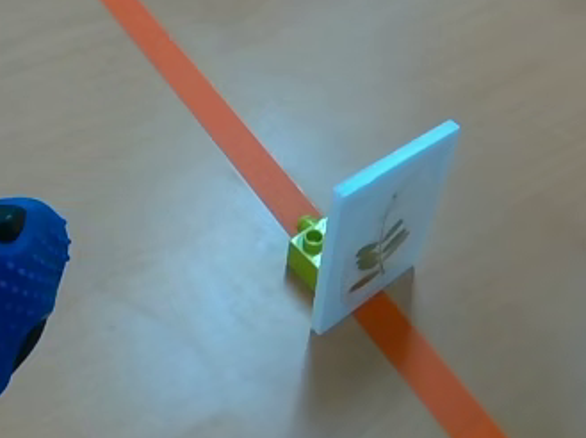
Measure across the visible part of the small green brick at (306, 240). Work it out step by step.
Real size ≈ 2.8 cm
Opposite edges: (299, 279), (311, 218)
Size in pixels = √((311 - 299)² + (279 - 218)²) = 62 px
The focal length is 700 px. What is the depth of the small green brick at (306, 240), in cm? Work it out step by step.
Depth = focal length · real size / size in pixels = 700 · 2.8 / 62 = 31.6 cm
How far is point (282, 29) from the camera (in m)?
0.398
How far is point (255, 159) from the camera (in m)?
0.346
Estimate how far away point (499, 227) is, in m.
0.335
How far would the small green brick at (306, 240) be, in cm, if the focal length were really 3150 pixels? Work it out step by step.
Depth = focal length · real size / size in pixels = 3150 · 2.8 / 62 = 142.3 cm
